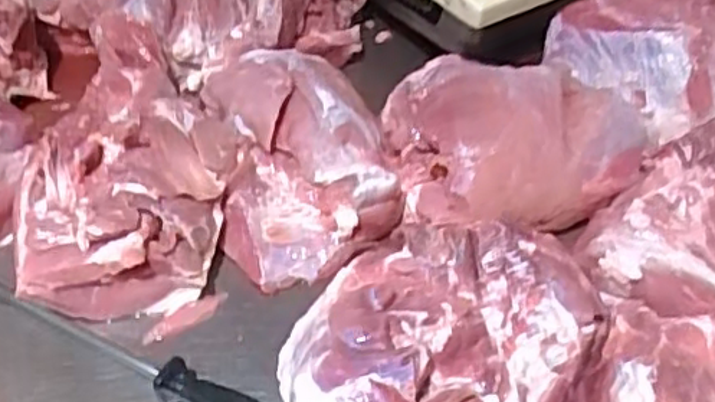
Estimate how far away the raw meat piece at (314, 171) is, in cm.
77.8
